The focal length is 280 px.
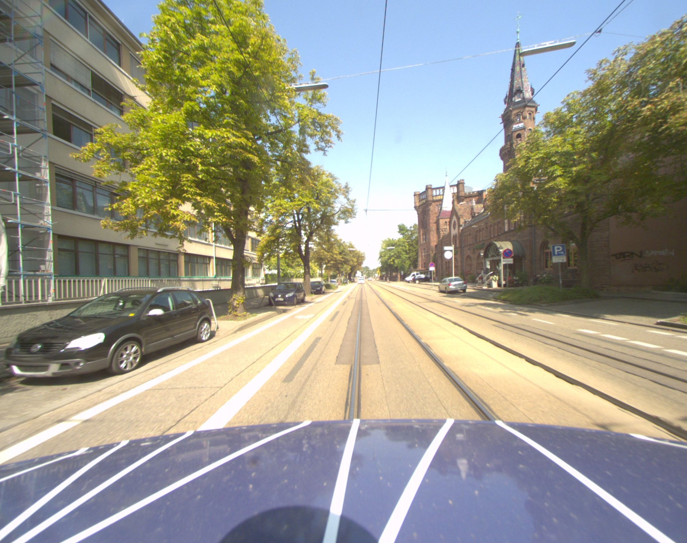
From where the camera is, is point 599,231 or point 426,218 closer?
point 599,231

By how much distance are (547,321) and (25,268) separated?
2131cm

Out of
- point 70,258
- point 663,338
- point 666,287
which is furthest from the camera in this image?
point 70,258

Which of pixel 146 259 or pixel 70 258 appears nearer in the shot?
pixel 70 258

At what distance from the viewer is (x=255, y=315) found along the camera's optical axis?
1314cm

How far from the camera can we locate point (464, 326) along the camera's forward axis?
346 inches

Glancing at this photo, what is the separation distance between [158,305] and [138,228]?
7674 millimetres

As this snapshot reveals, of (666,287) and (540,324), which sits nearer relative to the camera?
(540,324)

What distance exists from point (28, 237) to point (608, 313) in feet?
81.0

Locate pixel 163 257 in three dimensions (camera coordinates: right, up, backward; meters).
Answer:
(-16.72, 1.23, -26.94)

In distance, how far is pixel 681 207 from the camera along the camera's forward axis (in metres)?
15.1

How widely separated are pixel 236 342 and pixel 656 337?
11.2m

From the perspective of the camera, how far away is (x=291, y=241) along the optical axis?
27.5m

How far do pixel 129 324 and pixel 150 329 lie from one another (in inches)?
14.5

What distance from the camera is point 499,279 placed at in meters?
24.3

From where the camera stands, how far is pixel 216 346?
7873mm

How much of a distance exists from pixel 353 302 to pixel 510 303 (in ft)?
30.8

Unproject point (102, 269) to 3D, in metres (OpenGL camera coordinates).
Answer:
(-17.17, 0.12, -20.81)

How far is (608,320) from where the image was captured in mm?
9067

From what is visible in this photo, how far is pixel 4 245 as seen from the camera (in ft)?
36.6

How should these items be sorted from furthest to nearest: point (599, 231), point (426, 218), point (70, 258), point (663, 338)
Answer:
point (426, 218) > point (70, 258) > point (599, 231) > point (663, 338)

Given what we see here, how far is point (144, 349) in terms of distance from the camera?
5679 mm

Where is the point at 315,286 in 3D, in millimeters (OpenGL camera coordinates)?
(-2834, -1620, -28916)
